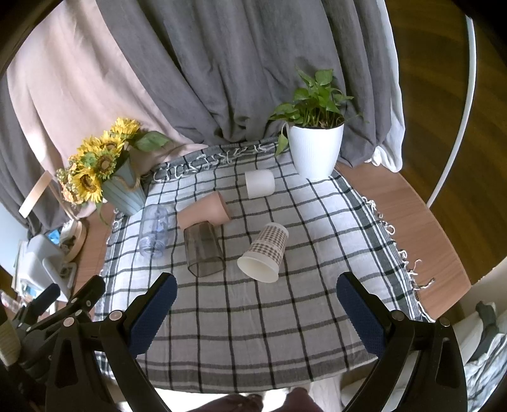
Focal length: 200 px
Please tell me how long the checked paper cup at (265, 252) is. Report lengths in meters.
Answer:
It measures roughly 0.109 meters.
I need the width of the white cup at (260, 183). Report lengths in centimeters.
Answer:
Approximately 6.8 centimeters.
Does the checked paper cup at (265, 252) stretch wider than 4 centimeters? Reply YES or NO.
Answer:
YES
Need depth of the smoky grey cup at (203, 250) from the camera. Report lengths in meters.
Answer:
I'd say 0.343 meters.
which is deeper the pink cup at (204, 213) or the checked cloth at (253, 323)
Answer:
The pink cup is the more distant one.
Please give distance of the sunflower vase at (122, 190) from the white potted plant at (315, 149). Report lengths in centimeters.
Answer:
About 51.9 centimeters apart.
